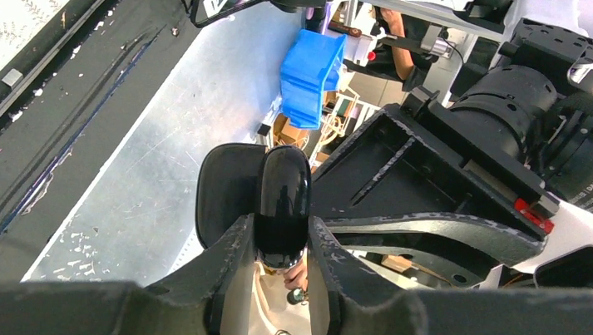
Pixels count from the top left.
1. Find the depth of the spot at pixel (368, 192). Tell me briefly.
17.8 cm.
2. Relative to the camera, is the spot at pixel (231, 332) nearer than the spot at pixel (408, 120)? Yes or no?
yes
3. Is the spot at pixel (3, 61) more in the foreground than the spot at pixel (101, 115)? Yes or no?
yes
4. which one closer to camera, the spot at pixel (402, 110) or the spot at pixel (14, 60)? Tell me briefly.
That's the spot at pixel (402, 110).
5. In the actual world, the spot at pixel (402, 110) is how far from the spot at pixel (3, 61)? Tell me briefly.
Close to 28.5 cm.
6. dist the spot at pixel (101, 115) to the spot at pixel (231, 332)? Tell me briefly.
It's about 35.1 cm.
